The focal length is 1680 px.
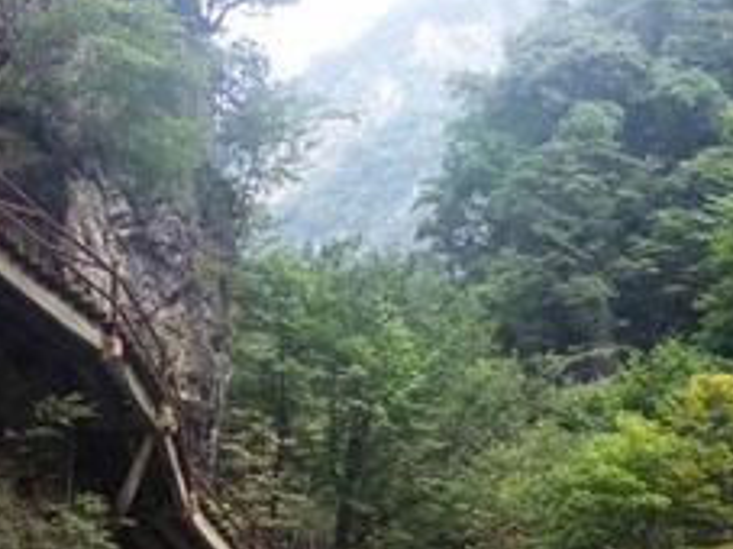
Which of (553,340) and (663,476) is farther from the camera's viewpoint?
(553,340)

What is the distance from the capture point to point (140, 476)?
33.5 metres

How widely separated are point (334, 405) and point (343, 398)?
357 millimetres

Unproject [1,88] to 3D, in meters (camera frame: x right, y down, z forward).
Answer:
(-7.48, -3.79, 35.97)

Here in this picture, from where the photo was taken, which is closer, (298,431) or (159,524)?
(159,524)

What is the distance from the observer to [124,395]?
32516mm

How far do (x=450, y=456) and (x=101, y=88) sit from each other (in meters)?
21.4

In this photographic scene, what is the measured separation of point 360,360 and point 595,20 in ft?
107

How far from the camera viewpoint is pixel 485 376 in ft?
186

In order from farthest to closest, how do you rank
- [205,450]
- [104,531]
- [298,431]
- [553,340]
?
1. [553,340]
2. [298,431]
3. [205,450]
4. [104,531]

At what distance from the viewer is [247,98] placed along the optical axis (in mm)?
48846

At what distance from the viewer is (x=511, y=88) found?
75618 millimetres

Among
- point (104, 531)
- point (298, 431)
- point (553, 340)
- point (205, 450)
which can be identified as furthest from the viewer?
point (553, 340)

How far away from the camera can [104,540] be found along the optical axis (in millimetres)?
31175

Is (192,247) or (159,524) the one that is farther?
(192,247)

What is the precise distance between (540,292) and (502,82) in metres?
13.5

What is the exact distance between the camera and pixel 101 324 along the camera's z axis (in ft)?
102

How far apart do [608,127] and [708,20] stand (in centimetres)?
961

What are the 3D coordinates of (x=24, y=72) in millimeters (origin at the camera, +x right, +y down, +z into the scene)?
(-7049, -4146, 36109)

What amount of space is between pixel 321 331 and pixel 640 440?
418 inches

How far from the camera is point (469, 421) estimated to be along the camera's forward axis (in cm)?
5569

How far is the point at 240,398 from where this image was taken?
166 feet

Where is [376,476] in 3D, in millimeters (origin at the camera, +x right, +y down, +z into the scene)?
(290, 6085, 50490)
